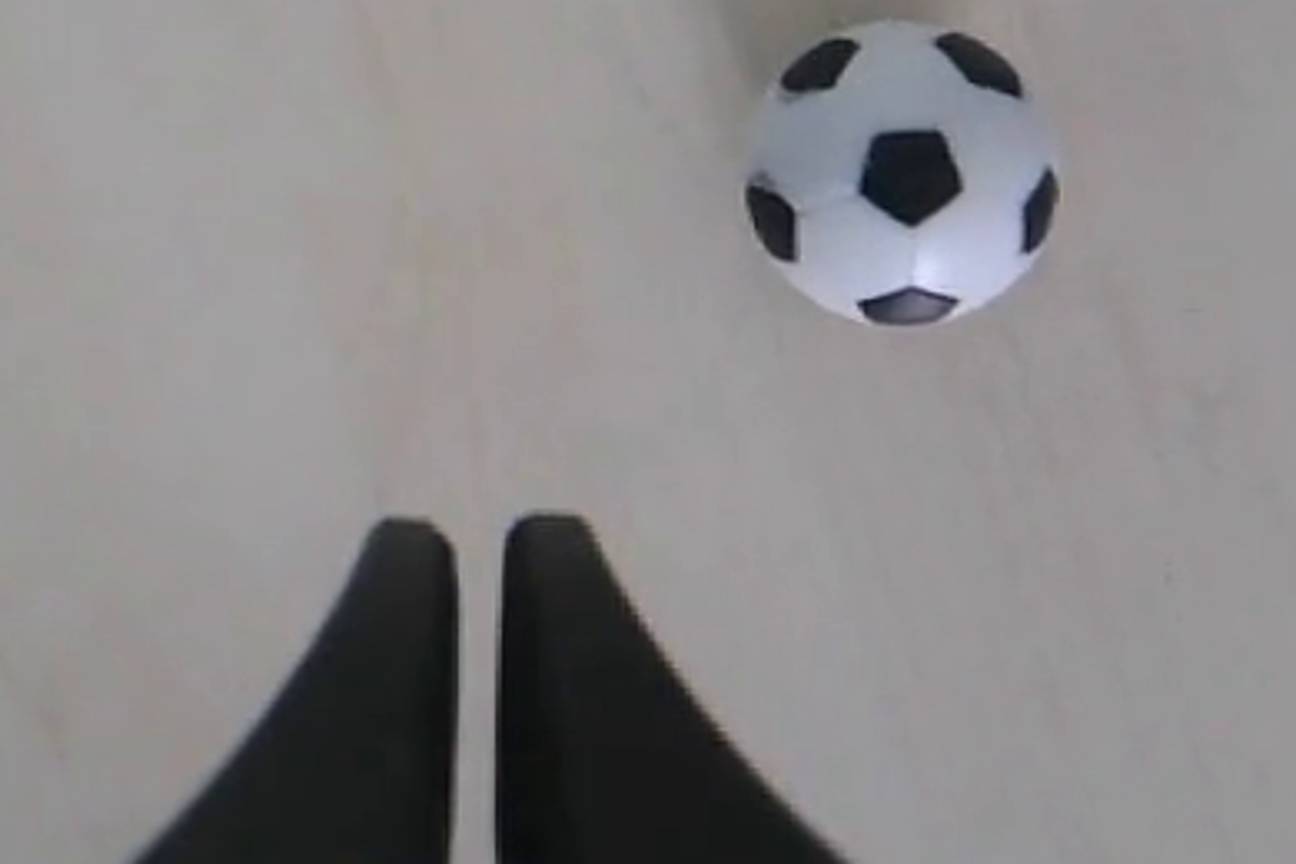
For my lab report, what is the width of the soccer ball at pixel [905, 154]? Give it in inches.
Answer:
1.3 inches.
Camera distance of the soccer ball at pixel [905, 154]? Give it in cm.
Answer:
17.1 centimetres.
